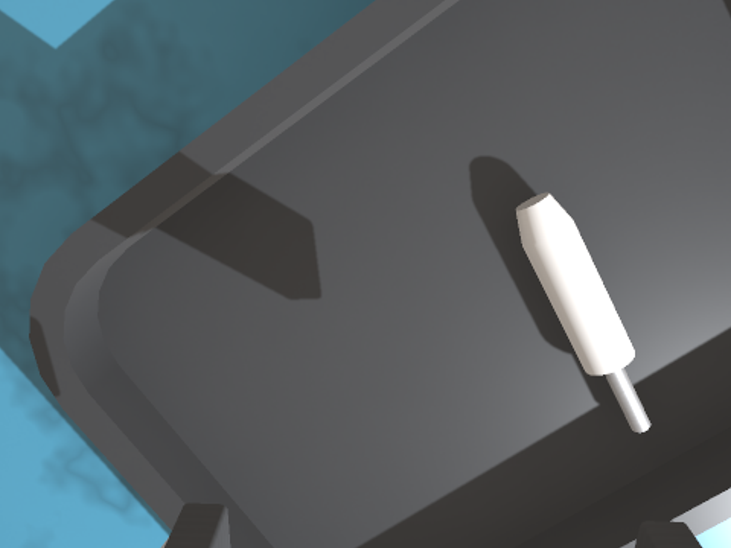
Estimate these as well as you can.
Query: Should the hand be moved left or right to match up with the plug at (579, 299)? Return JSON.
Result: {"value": "right"}
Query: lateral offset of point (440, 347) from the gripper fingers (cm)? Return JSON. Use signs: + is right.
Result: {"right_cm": 0.5}
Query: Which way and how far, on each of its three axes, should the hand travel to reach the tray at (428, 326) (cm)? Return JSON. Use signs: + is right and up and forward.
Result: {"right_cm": 0.2, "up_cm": 2.0, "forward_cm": 4.5}
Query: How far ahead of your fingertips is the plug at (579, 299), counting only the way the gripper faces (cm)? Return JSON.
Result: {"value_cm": 3.7}
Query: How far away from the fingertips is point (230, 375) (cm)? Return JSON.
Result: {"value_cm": 6.0}
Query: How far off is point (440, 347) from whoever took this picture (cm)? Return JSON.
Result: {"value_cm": 13.5}
